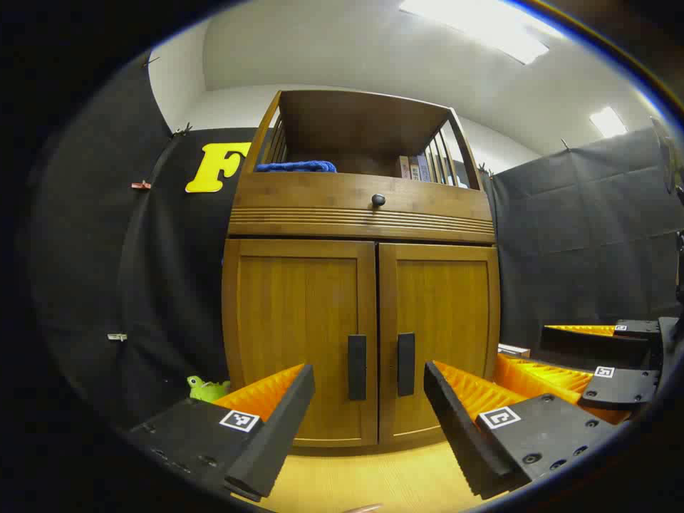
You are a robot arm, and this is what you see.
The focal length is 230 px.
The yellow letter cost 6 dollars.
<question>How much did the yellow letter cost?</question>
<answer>The yellow letter cost 6 dollars.</answer>
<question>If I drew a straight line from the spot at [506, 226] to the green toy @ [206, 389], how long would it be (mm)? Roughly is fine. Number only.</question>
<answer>1684</answer>
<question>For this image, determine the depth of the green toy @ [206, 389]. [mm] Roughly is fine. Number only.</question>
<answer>443</answer>
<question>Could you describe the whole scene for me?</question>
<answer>A wooden cabinet with dark handles stands in the middle, with a blue cloth-like item and some books on its open upper shelf. Dark curtains hang on both sides, with a yellow letter F on the left and a bright green toy near the floor. Black and orange gripper fingers reach in from the bottom of the view.</answer>
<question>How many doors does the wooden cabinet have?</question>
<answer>Two doors</answer>
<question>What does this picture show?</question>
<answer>It shows a wide-angle view of a wooden cabinet in front of dark curtains, with black and orange robot grippers in the foreground.</answer>
